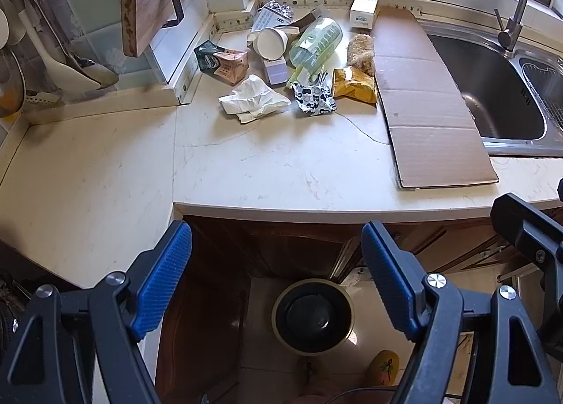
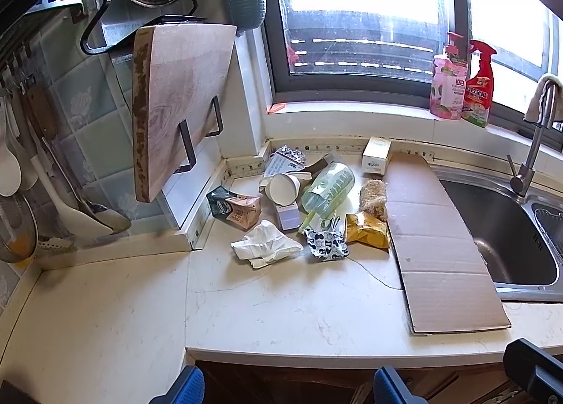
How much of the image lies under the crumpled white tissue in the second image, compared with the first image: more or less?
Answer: less
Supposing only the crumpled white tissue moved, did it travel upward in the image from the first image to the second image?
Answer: no
